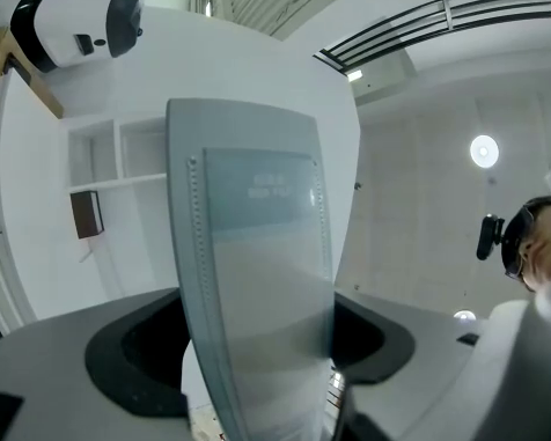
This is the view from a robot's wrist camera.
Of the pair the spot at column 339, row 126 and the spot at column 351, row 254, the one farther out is the spot at column 351, row 254.
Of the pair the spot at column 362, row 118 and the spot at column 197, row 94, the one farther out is the spot at column 362, row 118.
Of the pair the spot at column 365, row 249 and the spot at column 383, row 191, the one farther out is the spot at column 365, row 249.
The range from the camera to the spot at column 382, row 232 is 3.85 m.
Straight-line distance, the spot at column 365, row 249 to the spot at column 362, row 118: 3.11 m.
